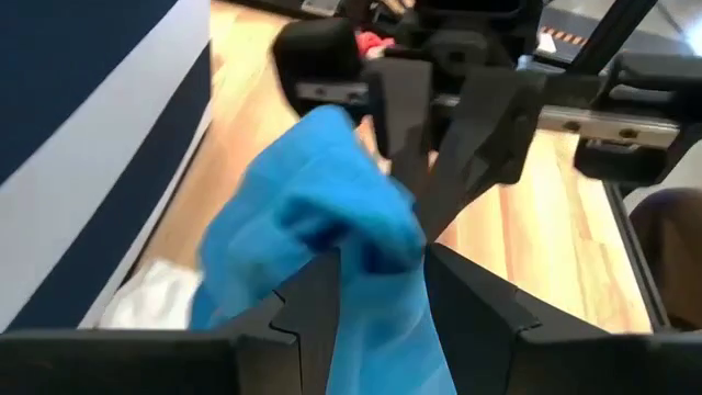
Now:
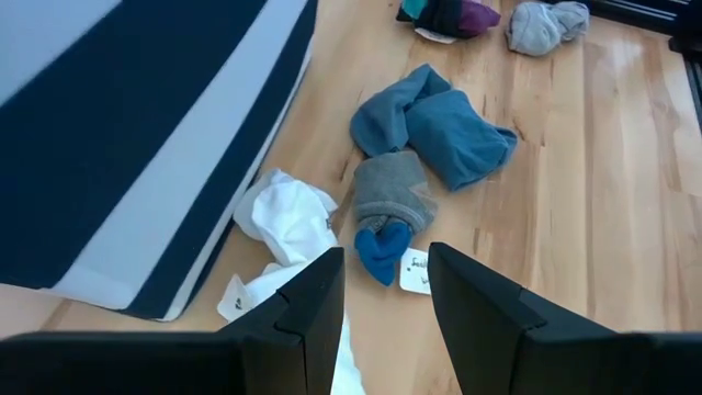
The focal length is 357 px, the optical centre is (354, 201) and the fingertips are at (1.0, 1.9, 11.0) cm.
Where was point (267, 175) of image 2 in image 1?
[145, 268]
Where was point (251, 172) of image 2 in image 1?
[126, 266]
